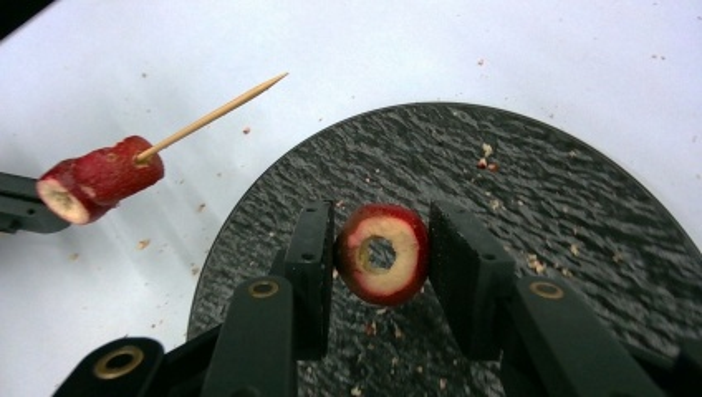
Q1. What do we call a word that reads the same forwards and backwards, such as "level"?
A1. It is called a palindrome.

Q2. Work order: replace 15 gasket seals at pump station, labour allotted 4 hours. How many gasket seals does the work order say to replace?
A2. 15 gasket seals

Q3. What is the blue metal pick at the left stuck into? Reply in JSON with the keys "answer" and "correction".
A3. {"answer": "a red-skinned piece with a pale inside", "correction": "the pick is light brown and looks wooden, not blue metal"}

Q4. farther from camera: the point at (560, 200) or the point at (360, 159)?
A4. the point at (360, 159)

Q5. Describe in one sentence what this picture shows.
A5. A black gripper holds a red-skinned, ring-shaped piece with a pale inside and a hole through it above a round, dark textured surface, while a similar red piece with a wooden pick in it is at the left.

